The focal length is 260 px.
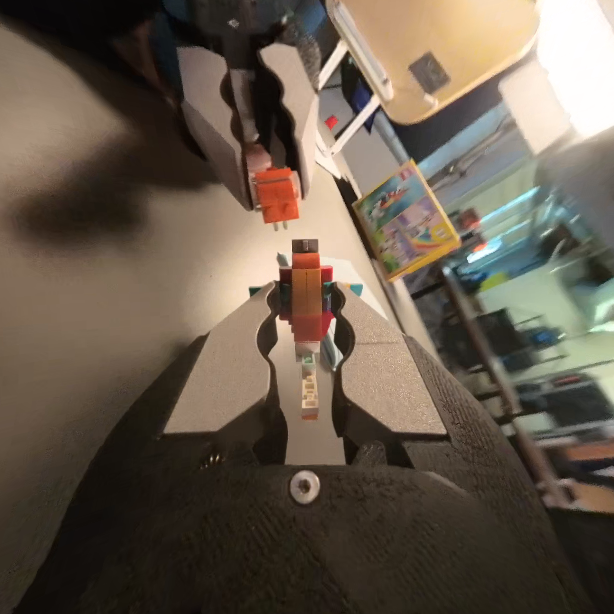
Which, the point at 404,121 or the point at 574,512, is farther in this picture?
the point at 574,512

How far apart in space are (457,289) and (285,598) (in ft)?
8.901

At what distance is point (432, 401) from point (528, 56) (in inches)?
34.03

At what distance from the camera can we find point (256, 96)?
171mm

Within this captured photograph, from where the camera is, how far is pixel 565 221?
184.04 inches

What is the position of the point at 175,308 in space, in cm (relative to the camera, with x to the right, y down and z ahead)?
(-7.7, 0.1, 15.1)

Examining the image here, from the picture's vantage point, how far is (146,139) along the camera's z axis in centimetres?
19.6

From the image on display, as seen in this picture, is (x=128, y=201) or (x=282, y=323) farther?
(x=282, y=323)

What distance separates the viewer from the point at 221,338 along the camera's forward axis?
94mm

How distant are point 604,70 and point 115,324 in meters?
0.683

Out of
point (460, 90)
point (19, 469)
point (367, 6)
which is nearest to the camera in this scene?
point (19, 469)

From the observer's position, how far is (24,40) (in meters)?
0.157

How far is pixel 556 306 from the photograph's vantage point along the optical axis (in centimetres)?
493.9

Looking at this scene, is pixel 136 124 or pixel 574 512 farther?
pixel 574 512

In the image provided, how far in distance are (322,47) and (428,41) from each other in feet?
7.621

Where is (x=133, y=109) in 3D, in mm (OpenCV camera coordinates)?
(-133, -151, 199)

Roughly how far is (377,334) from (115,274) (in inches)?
5.28

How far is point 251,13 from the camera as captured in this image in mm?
153

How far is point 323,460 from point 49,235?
20.4 cm

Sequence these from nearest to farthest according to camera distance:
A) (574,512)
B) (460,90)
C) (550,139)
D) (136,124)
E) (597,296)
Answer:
(136,124)
(460,90)
(550,139)
(574,512)
(597,296)

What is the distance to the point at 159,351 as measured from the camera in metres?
0.134

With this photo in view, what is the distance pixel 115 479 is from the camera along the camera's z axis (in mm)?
55

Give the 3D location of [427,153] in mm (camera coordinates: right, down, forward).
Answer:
(910, -1151, 1955)
